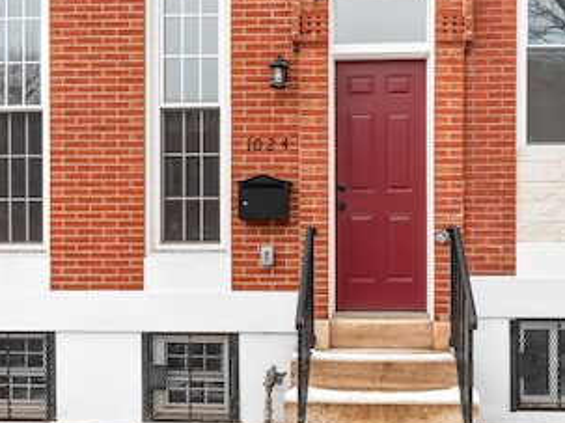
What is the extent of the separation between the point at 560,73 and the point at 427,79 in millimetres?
1150

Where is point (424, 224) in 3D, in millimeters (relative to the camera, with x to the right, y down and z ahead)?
(1213, 106, 5559)

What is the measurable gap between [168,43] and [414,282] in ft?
9.77

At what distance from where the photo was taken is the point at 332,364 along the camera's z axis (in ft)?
16.3

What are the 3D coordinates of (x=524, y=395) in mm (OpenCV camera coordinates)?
(2023, 1527, 5471)

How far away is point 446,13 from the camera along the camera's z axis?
525cm

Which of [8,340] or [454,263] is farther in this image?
[8,340]

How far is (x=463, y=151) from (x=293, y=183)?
145 cm

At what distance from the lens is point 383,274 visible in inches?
222

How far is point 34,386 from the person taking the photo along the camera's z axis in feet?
19.8

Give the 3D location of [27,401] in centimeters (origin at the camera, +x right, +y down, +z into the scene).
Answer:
(-217, 162, 604)

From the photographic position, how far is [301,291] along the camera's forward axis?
4.64 metres

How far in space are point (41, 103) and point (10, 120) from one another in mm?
360

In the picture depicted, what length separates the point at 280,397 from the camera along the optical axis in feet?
18.7

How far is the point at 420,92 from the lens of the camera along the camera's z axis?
551cm

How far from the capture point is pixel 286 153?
18.4ft

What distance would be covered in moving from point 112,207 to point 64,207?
1.39 feet

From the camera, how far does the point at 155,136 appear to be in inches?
230

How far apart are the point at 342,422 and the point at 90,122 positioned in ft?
10.6
